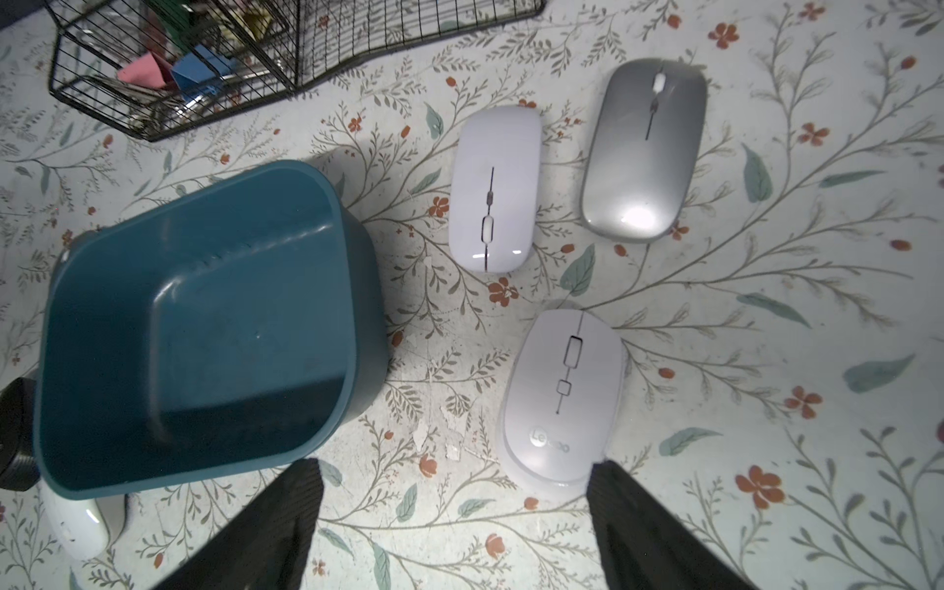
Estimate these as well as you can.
How far past the fingertips, in the pointing direction, is the white Lecoo mouse @ [562, 398]? -> 7.1 cm
Distance between end-effector fingertips and the slim white mouse @ [492, 189]? -> 16.2 cm
From the wrist camera, does the white Lecoo mouse @ [562, 398] show up left or right of the gripper? -> Right
